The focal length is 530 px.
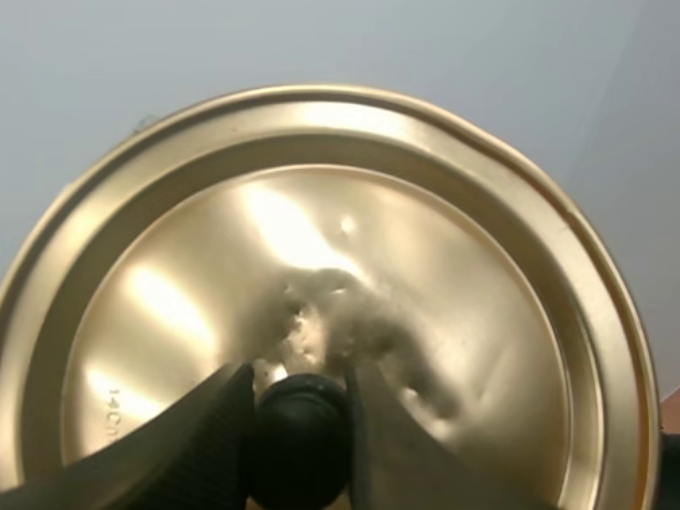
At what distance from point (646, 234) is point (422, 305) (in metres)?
0.515

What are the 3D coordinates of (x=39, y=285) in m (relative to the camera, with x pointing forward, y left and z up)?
(0.137, 0.077, -0.008)

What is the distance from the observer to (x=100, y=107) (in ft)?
1.174

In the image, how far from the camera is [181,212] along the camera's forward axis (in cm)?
14.4

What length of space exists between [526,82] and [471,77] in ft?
0.185

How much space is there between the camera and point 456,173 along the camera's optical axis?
5.22 inches

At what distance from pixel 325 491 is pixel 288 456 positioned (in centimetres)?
1.1

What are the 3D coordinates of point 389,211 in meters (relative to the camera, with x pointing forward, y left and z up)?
(0.141, -0.013, 0.012)

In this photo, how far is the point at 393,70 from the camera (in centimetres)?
41.3

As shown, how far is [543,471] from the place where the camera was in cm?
13.3

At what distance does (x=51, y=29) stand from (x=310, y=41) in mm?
170

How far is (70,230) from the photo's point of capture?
13.7 centimetres

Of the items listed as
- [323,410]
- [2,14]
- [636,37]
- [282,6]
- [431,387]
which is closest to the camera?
[323,410]

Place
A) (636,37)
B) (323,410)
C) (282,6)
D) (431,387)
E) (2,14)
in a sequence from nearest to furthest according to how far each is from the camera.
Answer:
(323,410) < (431,387) < (2,14) < (282,6) < (636,37)

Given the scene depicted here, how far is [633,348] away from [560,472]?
1.46 inches

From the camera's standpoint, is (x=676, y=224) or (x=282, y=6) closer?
(x=282, y=6)

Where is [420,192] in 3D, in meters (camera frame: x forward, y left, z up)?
(0.141, -0.022, 0.017)

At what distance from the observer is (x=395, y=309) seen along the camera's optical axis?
0.139 metres

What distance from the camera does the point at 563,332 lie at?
13.4 centimetres

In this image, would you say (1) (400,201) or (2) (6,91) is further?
(2) (6,91)

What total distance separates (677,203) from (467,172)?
53.6 cm

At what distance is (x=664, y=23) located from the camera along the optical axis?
479mm
